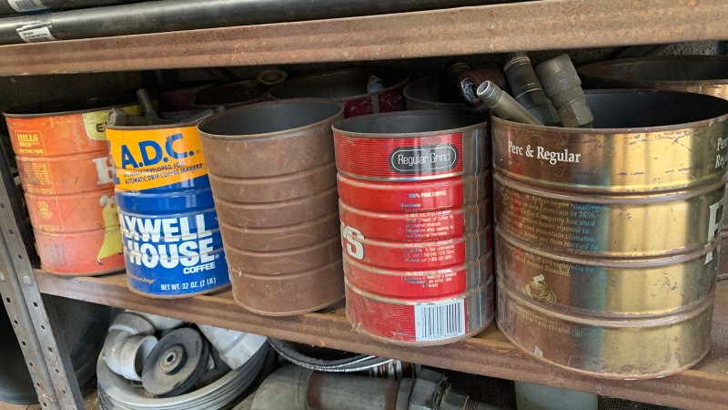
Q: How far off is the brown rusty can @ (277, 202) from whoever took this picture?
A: That's 64.7 cm.
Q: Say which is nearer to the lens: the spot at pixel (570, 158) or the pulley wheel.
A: The spot at pixel (570, 158), it seems.
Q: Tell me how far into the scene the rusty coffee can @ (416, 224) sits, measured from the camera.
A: Around 58.1 cm.
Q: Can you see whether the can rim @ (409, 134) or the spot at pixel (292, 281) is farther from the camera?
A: The spot at pixel (292, 281) is farther.
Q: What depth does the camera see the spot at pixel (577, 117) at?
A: It's roughly 58.1 cm from the lens.
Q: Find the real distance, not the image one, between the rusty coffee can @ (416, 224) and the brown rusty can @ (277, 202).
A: It's about 13.1 cm.
